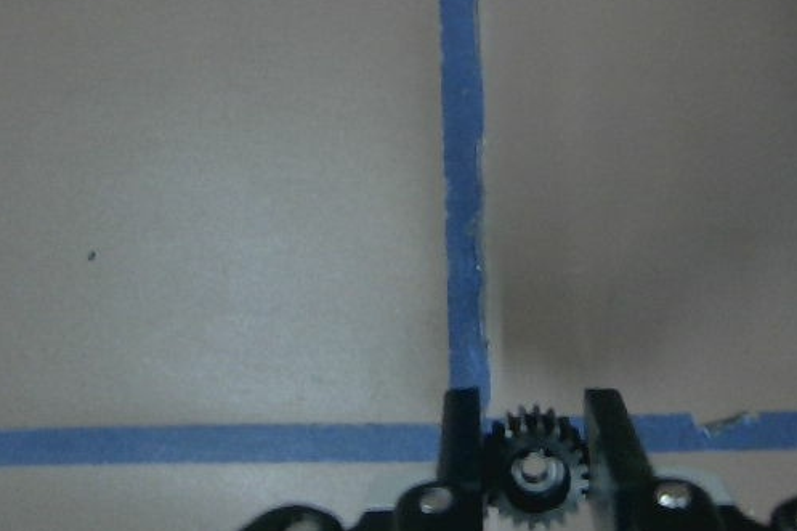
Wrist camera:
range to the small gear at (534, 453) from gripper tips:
1.1cm
